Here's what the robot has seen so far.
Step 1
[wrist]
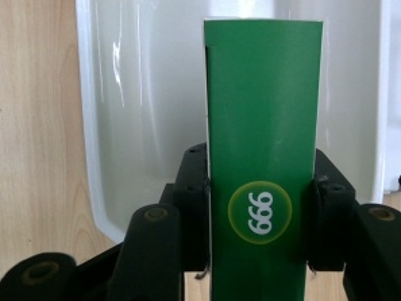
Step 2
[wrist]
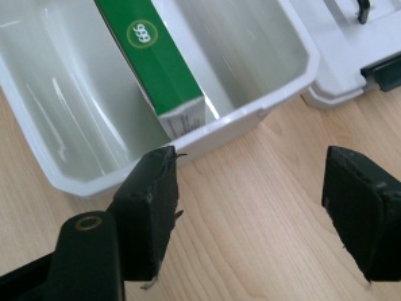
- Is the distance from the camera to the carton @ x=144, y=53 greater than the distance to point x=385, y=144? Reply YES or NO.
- NO.
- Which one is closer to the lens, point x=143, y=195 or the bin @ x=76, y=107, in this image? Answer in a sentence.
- Between point x=143, y=195 and the bin @ x=76, y=107, the one that comes first in depth is point x=143, y=195.
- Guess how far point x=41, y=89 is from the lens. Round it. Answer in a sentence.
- In this image, the depth of point x=41, y=89 is roughly 30 centimeters.
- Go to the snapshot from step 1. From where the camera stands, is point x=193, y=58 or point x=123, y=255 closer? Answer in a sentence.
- For point x=193, y=58 versus point x=123, y=255, closer to the camera is point x=123, y=255.
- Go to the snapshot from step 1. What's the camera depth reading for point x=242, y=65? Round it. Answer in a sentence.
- From where the picture was taken, point x=242, y=65 is about 7 centimeters away.
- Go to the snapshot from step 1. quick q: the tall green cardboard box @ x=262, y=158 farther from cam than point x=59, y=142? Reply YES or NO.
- NO.
